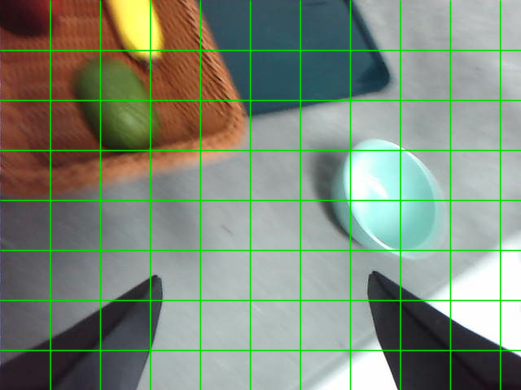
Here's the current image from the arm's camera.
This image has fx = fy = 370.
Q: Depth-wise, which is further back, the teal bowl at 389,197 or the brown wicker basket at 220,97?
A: The teal bowl
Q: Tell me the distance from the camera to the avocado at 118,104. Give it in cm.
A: 27.7 centimeters
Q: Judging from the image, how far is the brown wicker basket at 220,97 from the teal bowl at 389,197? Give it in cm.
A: 23.4 centimeters
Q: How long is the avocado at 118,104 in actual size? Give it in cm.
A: 7.9 centimeters
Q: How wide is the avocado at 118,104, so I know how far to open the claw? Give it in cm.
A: 5.2 centimeters
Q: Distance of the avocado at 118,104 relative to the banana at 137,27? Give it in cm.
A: 9.4 centimeters
